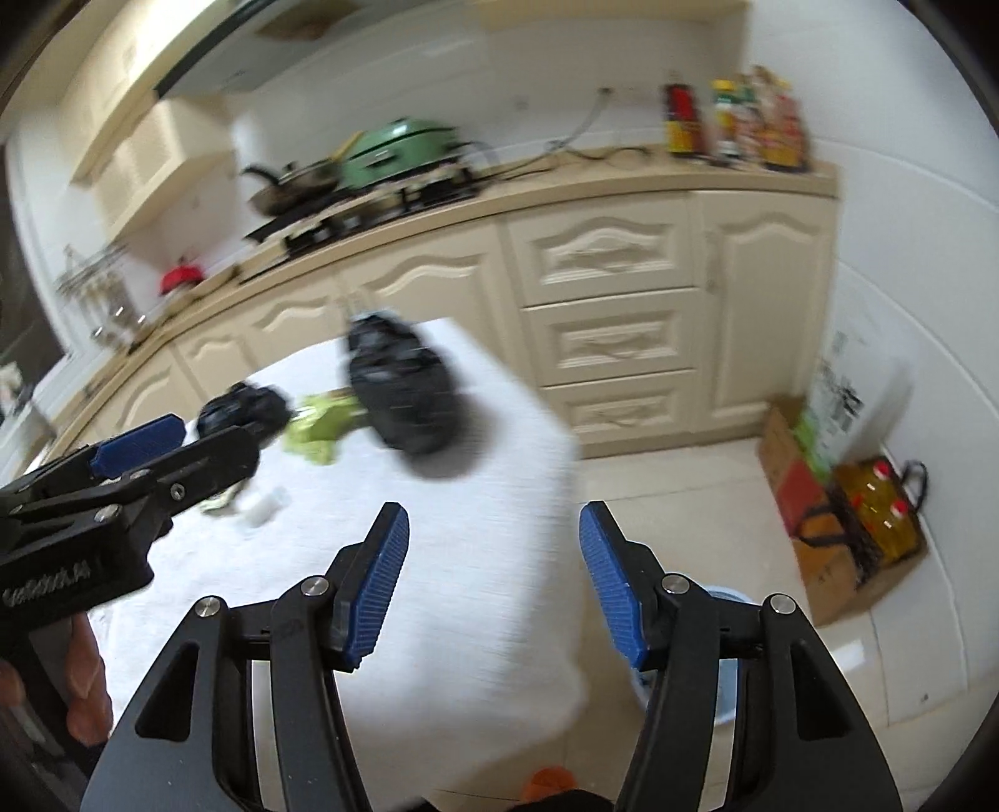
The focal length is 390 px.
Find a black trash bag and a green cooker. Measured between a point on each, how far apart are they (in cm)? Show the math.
Black trash bag: pixel (404, 385), depth ~ 21.3 cm
Green cooker: pixel (407, 145), depth ~ 67.8 cm
Offset in the image plane ~ 57.6 cm
Depth offset = 67.8 - 21.3 = 46.5 cm
Distance = sqrt(offset in the image plane**2 + depth offset**2) = sqrt(57.6**2 + 46.5**2) = 74.0 cm
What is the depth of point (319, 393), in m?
0.382
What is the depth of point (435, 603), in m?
0.168
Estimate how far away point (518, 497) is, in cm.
20.8
